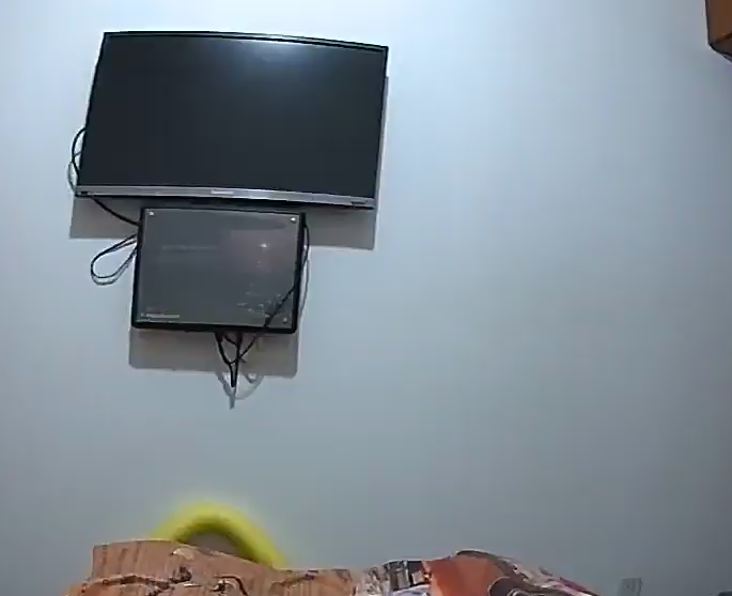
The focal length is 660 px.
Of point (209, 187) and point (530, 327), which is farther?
point (530, 327)

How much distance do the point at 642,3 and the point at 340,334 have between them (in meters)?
1.44

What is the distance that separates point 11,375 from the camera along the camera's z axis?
58.15 inches

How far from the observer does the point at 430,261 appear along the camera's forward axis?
167.6 cm

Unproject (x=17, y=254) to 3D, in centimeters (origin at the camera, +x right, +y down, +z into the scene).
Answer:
(-87.6, -15.2, 150.4)

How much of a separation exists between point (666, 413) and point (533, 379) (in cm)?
45.3

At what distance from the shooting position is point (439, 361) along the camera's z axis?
1.66 meters

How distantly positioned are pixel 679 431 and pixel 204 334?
4.499ft

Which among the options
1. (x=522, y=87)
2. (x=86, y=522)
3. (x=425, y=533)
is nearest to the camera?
(x=86, y=522)

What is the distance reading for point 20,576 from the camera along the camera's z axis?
1.43 meters

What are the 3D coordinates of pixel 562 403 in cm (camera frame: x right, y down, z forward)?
(53.3, 27.7, 171.1)

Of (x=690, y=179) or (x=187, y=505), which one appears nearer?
(x=187, y=505)

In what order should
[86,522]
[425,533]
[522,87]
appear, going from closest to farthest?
[86,522] < [425,533] < [522,87]

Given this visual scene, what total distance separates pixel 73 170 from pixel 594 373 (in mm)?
1485

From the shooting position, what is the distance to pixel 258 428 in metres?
1.57

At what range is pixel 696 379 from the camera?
5.890ft

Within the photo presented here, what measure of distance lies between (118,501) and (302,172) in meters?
0.92

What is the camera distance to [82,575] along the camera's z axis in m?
1.46

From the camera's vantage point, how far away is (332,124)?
158.4cm

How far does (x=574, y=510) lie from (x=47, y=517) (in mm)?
1427

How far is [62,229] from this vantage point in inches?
60.18

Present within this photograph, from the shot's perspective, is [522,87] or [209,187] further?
[522,87]

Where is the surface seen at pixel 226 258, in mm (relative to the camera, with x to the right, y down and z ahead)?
(-325, -100, 1516)
